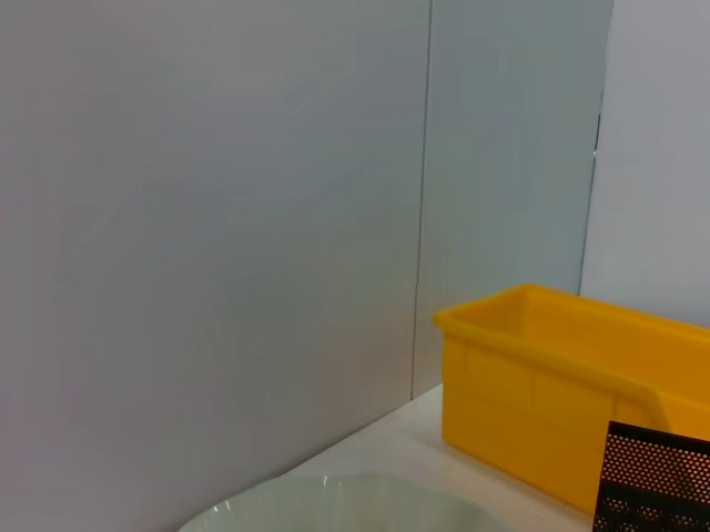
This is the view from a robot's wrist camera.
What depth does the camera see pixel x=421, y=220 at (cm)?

~63.0 cm

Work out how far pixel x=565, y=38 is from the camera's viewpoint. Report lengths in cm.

~79.0 cm

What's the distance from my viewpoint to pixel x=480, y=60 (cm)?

~65.8 cm

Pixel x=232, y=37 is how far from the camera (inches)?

~17.0 in

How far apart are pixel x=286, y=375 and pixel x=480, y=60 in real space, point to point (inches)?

~14.2 in

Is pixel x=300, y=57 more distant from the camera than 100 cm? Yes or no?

no

